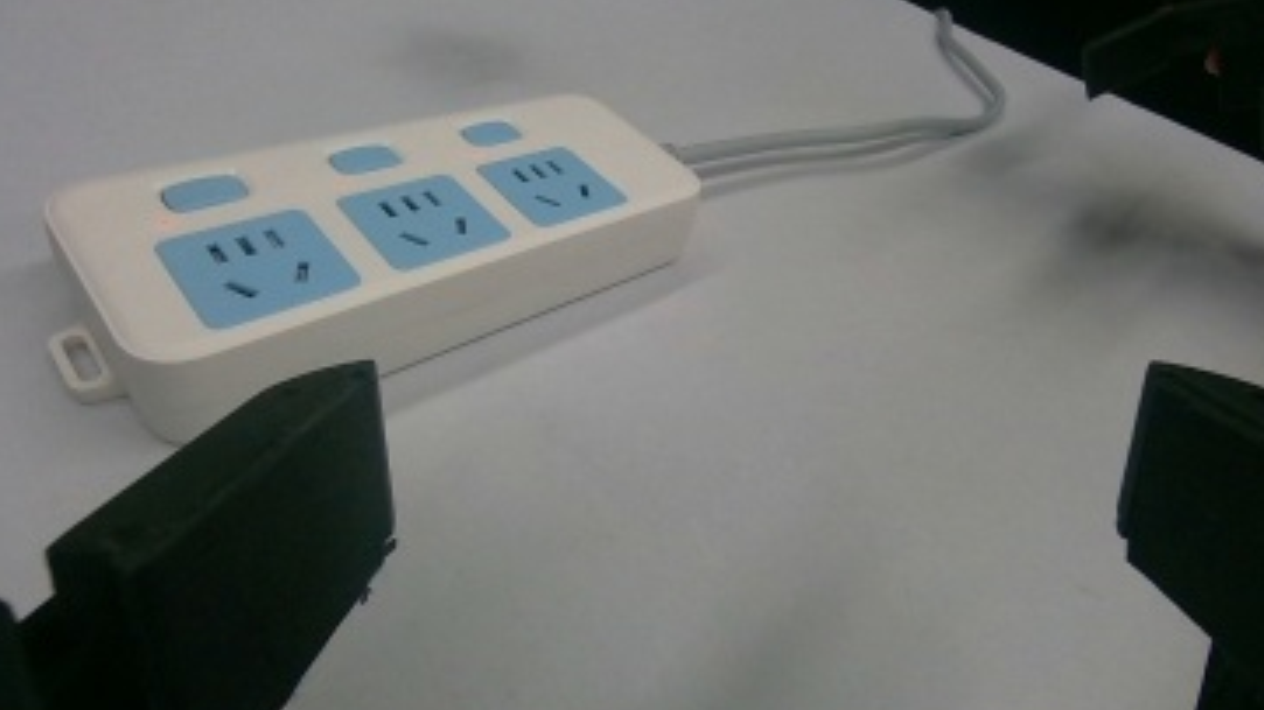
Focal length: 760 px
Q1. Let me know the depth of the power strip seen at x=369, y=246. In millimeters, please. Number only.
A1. 190

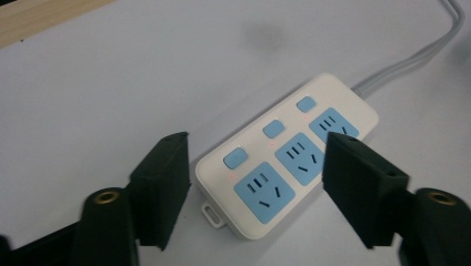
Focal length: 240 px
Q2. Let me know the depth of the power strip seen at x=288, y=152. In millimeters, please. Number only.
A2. 193

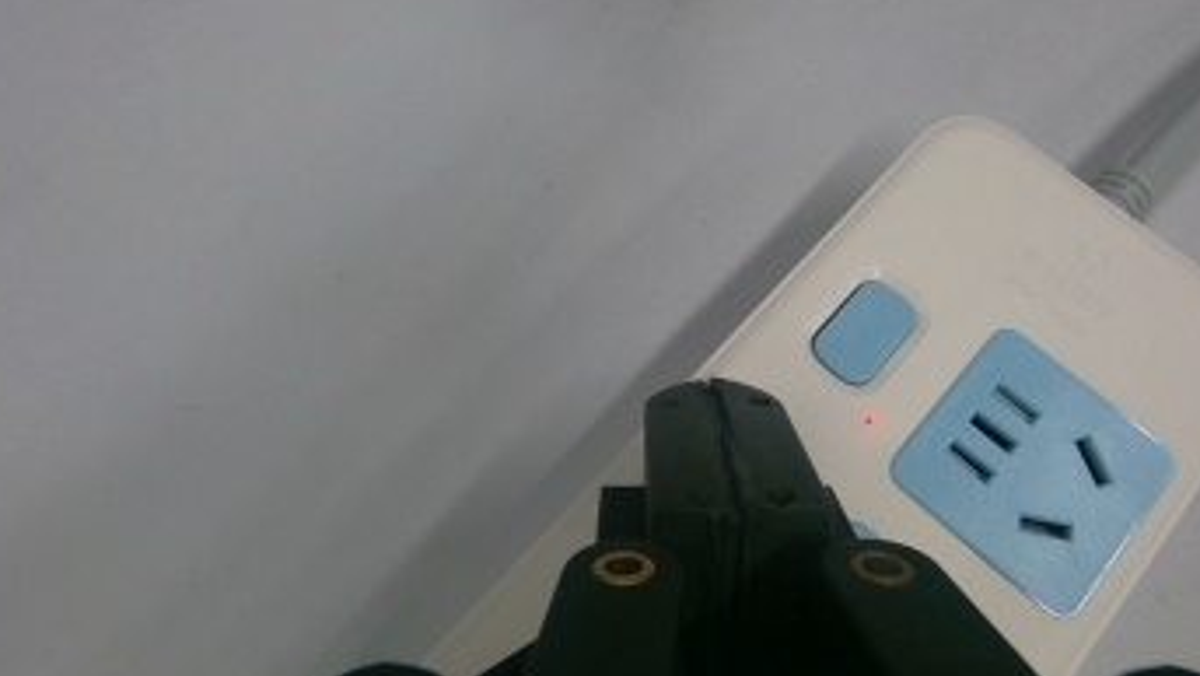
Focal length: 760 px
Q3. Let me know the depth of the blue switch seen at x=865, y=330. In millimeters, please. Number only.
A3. 123

